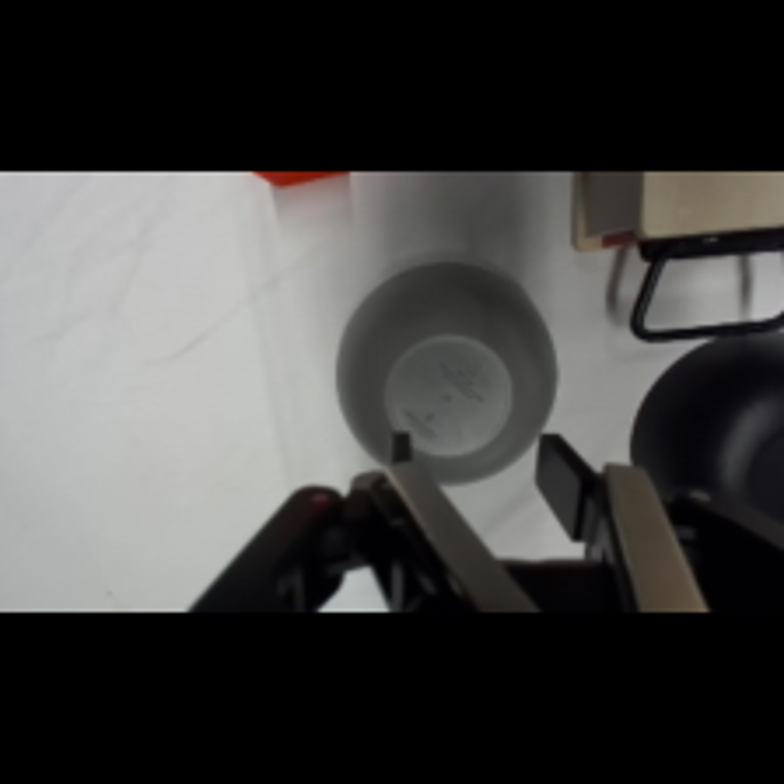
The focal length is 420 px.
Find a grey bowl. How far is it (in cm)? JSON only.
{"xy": [456, 358], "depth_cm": 27.8}
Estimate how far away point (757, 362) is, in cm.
30.7
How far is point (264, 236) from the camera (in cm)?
32.6
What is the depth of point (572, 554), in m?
0.378
